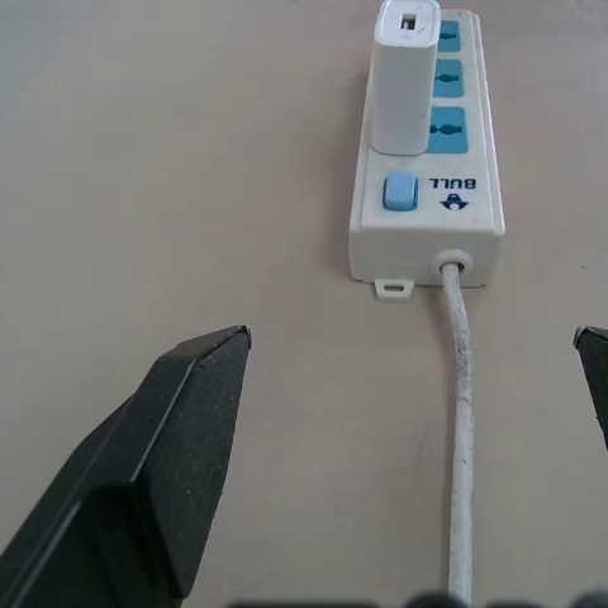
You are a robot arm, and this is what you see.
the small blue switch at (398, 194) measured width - 1.3 cm.
